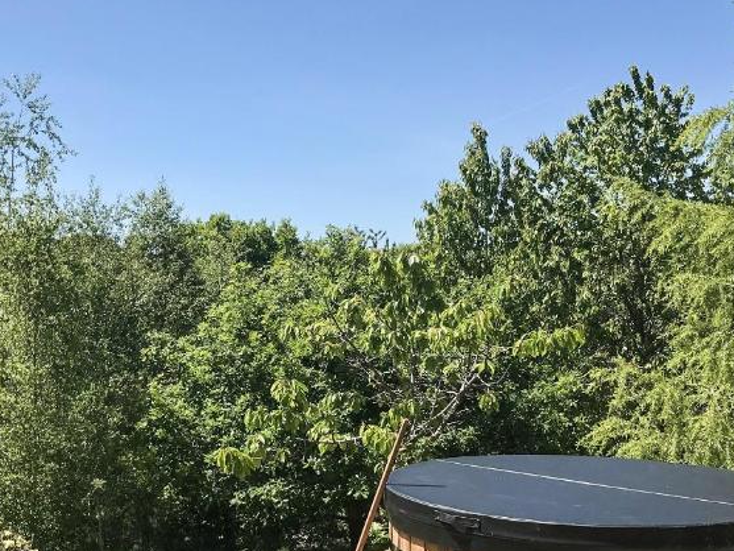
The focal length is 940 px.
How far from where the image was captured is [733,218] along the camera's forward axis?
9894 millimetres

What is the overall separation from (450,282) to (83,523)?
729 centimetres

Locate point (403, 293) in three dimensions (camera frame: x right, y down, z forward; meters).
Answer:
(0.32, 0.16, 8.47)

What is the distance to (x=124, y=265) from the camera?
18.1 m

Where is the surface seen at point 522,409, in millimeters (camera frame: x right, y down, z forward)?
(2295, 1994, 14068)

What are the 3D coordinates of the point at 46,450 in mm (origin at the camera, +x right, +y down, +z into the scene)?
(-4801, 2616, 13714)

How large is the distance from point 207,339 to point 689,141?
308 inches

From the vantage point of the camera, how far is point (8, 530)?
12.9m

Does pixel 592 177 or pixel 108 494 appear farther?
pixel 592 177

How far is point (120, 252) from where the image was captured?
731 inches

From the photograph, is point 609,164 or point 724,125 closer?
point 724,125

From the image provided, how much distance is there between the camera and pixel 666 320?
15.9 meters

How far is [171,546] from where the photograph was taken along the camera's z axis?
50.3 ft

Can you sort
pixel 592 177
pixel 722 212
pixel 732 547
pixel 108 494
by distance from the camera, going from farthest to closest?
1. pixel 592 177
2. pixel 108 494
3. pixel 722 212
4. pixel 732 547

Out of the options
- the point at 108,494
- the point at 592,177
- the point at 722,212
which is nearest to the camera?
the point at 722,212

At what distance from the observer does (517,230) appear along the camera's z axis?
61.6 feet

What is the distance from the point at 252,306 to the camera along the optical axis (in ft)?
48.2

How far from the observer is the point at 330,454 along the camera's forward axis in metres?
13.3

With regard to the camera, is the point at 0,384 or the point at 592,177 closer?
the point at 0,384

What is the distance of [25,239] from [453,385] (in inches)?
298

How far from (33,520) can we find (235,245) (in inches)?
678

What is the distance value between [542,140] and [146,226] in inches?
382

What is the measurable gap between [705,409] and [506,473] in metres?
3.74
